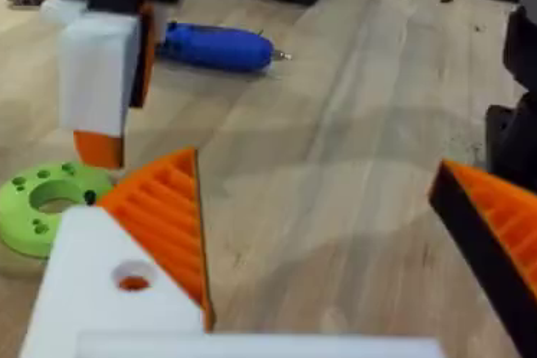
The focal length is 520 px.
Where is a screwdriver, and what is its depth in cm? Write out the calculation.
Location: (222, 48)
Edges: (215, 68), (220, 27)
Size in pixels = sqrt((220 - 215)^2 + (68 - 27)^2) = 41 px
Actual size: about 4.7 cm
Depth = focal length * actual size / size in pixels = 520 * 4.7 / 41 = 59.6 cm
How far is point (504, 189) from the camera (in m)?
0.175
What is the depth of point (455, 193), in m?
0.179
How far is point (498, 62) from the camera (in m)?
0.668
